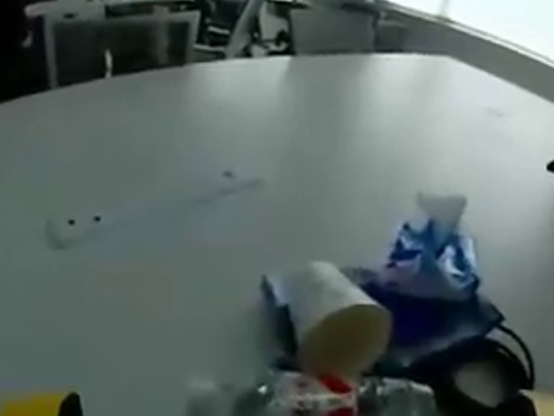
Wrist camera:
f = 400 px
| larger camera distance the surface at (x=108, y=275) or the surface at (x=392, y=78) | The surface at (x=392, y=78). |
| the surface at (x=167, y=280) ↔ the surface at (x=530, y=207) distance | 531 millimeters. |
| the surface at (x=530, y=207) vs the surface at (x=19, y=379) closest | The surface at (x=19, y=379). |
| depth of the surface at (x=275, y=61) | 968 millimeters. |
